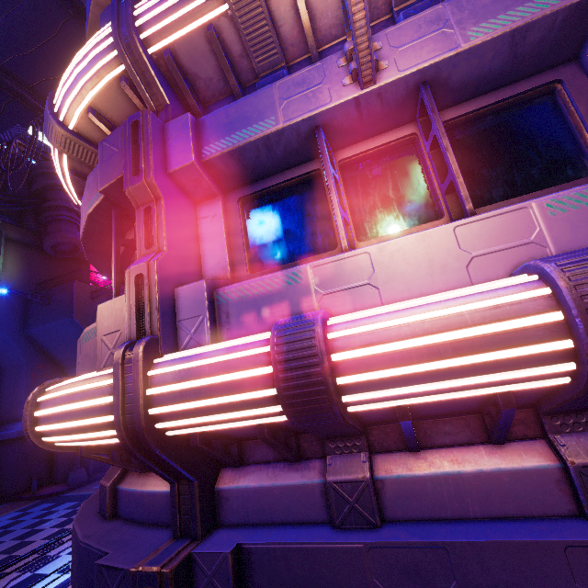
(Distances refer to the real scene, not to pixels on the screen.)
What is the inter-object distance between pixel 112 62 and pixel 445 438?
19.7 feet

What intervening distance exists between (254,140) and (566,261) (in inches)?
124

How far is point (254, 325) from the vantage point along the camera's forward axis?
2969mm

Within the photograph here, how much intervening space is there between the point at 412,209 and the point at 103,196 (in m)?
4.00

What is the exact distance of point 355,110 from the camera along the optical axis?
10.7 ft

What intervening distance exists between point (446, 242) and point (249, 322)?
6.46ft

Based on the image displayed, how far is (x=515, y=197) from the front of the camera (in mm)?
3076

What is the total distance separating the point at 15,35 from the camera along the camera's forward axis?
9039 millimetres

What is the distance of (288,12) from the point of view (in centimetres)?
365

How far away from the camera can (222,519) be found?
2.97m

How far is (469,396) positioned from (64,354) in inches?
1097

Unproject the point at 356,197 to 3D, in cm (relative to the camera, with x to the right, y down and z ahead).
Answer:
(77, -119, 366)

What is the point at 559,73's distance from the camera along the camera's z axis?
301cm

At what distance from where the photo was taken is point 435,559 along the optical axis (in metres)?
2.13

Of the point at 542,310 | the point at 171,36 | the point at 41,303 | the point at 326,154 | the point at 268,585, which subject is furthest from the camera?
the point at 41,303

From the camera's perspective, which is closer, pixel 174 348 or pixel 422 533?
pixel 422 533

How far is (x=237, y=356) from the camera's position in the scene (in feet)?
7.75

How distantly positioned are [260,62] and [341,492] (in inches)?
203

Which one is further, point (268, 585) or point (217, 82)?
point (217, 82)

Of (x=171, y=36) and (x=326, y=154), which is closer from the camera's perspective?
(x=326, y=154)

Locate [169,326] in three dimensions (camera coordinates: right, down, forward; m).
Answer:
(-1.27, 0.33, 3.01)

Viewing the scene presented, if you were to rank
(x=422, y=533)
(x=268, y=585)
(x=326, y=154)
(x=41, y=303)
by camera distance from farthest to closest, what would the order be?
(x=41, y=303), (x=326, y=154), (x=268, y=585), (x=422, y=533)

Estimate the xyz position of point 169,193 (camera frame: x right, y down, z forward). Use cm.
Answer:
(-151, -122, 356)
